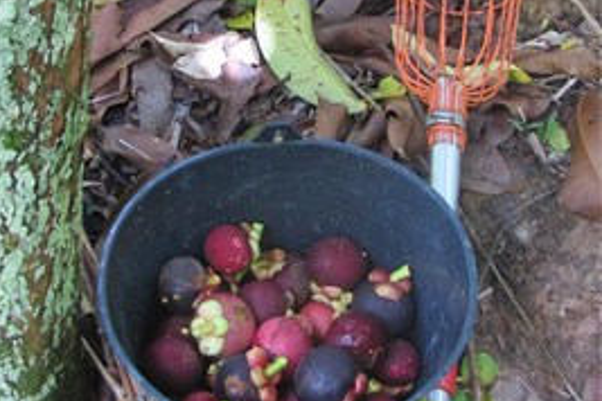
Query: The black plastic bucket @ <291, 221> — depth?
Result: The depth is 74.3 in.
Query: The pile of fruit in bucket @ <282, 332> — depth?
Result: The depth is 68.6 in.
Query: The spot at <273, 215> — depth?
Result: The depth is 74.0 in.
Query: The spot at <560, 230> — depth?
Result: The depth is 76.4 in.
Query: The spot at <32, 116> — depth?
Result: The depth is 61.2 in.
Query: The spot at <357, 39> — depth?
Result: The depth is 79.7 in.
